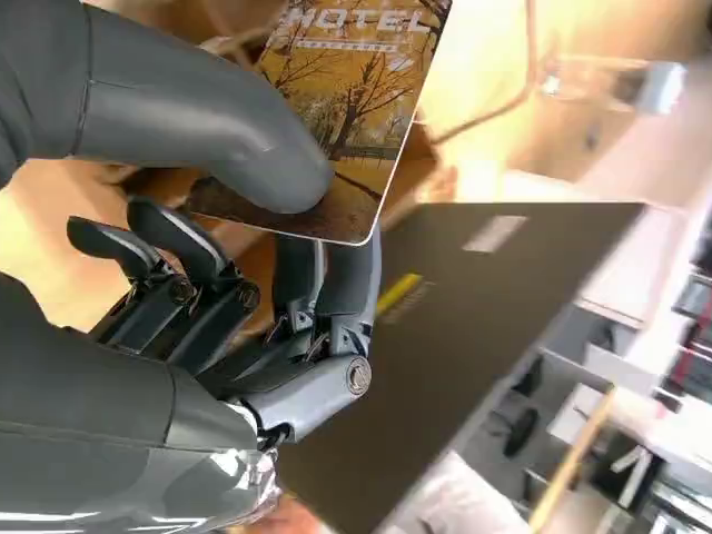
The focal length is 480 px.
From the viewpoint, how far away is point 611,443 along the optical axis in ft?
9.87

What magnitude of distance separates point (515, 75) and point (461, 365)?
48.3cm

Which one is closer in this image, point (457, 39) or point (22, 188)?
point (22, 188)

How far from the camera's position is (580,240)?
0.40 meters

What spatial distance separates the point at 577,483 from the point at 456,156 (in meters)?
2.88

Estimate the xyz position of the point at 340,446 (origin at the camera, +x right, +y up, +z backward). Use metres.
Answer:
(-0.010, -0.112, -0.297)

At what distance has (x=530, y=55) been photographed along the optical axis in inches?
25.98

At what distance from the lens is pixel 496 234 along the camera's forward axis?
46.3 cm

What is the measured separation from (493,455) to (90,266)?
296.7cm

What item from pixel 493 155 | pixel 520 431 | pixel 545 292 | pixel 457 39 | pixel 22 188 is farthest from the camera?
pixel 520 431

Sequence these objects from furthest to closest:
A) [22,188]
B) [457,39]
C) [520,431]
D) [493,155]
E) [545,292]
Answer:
[520,431] → [493,155] → [457,39] → [545,292] → [22,188]

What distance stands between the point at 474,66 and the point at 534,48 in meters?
0.15

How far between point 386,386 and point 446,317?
8.0 cm

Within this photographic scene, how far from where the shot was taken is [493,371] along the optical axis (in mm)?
307

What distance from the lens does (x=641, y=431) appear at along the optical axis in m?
2.91

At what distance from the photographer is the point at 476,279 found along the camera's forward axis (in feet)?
1.33

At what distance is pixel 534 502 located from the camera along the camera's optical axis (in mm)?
2735

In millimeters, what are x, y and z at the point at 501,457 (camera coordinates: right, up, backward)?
(848, -1122, -2866)

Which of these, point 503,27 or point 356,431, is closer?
point 356,431

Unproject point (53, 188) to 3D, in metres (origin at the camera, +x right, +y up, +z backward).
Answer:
(-0.188, 0.049, -0.286)

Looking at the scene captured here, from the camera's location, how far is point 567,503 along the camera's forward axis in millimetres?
2785

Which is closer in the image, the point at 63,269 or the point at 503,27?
the point at 63,269

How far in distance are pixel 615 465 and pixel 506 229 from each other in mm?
3126
